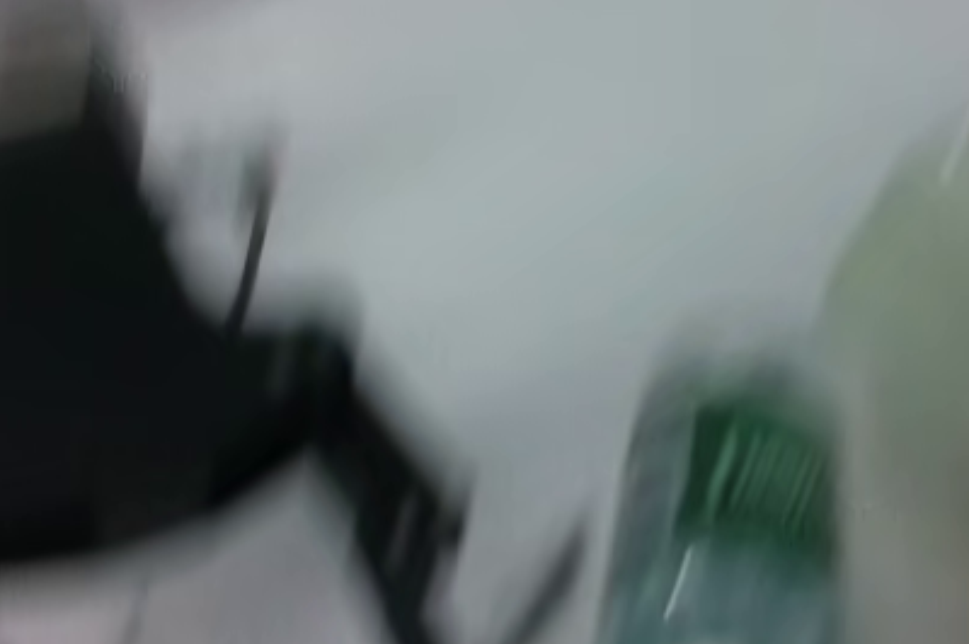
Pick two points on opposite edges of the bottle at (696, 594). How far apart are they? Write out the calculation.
Physical span ≈ 6.0 cm
Edges: (601, 594), (841, 594)
Span in pixels = 841 - 601 = 240 px
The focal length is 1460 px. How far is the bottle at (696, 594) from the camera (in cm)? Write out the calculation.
Depth = focal length · physical span / span in pixels = 1460 · 6.0 / 240 = 36.5 cm
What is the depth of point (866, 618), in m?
0.402
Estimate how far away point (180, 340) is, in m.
0.298
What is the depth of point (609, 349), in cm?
51.2
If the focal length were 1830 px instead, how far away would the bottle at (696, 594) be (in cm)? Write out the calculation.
Depth = focal length · physical span / span in pixels = 1830 · 6.0 / 240 = 45.8 cm
